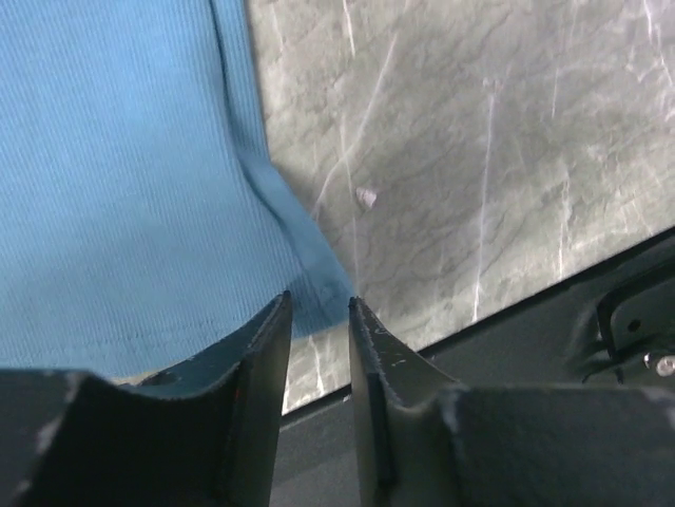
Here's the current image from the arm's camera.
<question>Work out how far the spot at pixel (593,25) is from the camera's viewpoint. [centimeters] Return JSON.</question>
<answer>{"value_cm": 14.1}</answer>
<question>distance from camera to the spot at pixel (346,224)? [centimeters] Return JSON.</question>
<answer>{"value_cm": 15.6}</answer>
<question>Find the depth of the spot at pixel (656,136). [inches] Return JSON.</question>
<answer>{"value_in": 6.3}</answer>
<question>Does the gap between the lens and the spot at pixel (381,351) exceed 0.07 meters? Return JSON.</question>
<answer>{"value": true}</answer>
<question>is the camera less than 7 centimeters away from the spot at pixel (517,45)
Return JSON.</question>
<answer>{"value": false}</answer>
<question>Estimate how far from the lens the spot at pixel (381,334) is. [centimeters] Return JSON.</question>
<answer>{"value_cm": 10.6}</answer>
